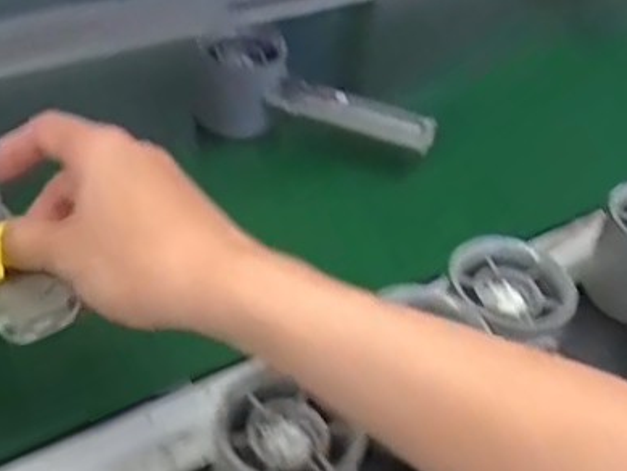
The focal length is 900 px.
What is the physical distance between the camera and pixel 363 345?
278 mm

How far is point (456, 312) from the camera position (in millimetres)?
394

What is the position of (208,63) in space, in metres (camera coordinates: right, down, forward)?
(-0.066, -0.108, 0.563)

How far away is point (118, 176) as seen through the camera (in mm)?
334

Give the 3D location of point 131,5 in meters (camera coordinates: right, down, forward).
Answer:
(-0.151, -0.190, 0.740)

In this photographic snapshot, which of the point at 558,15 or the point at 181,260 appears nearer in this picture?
the point at 181,260

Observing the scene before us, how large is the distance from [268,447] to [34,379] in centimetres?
23.5

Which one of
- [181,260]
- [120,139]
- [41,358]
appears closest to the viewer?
[181,260]

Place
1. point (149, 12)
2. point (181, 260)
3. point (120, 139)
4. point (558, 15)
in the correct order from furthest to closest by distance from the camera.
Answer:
point (558, 15)
point (149, 12)
point (120, 139)
point (181, 260)

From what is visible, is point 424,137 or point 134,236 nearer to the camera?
point 134,236

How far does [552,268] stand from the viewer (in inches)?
16.71

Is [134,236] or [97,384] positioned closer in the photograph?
[134,236]

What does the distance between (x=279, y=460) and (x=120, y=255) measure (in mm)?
97

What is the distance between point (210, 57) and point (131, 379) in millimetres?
205

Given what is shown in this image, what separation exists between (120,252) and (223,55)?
0.268 meters

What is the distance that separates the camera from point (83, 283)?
333 millimetres

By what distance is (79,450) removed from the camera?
15.19 inches

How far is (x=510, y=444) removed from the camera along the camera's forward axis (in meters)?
0.254

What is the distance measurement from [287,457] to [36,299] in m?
0.122

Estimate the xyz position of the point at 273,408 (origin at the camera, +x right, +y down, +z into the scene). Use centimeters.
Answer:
(-1.6, 6.9, 35.6)

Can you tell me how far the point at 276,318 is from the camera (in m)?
0.293

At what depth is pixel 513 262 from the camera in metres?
0.428

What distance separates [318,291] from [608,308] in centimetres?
24.1
